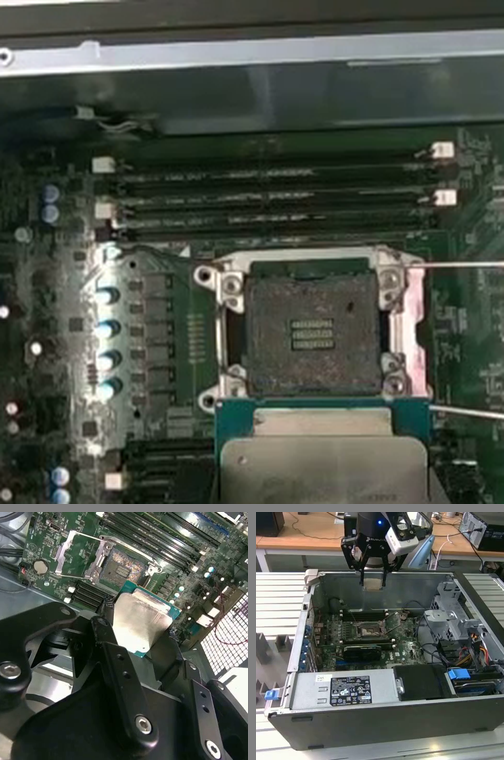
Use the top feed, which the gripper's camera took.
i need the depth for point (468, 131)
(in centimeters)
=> It's 33.8 cm away.
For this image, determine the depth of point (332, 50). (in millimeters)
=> Around 193 mm.
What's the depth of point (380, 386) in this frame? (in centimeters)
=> It's roughly 33.3 cm from the lens.
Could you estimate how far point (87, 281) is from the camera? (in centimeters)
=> 34.6 cm.
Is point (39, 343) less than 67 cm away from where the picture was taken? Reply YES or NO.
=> YES
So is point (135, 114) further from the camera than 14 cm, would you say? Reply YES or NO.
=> YES
